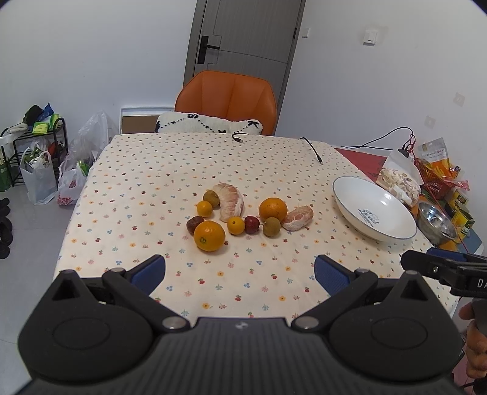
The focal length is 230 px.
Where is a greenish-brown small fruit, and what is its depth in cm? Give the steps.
Location: (271, 228)
Endpoints: (270, 236), (273, 217)
Size in pixels = √((273 − 270)² + (236 − 217)²) = 19 px
True size ≈ 2.8 cm
Distance from the camera = focal length × true size / size in pixels = 230 × 2.8 / 19 = 33.9 cm
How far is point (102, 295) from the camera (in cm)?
8.0
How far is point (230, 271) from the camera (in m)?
0.271
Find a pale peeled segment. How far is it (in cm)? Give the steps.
Location: (230, 198)
Endpoints: (219, 203), (242, 198)
Size in pixels = √((242 − 219)² + (203 − 198)²) = 24 px
True size ≈ 3.8 cm
Distance from the camera = focal length × true size / size in pixels = 230 × 3.8 / 24 = 36.4 cm
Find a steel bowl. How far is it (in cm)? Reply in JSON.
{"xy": [433, 217], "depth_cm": 43.9}
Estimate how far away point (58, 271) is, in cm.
20.3
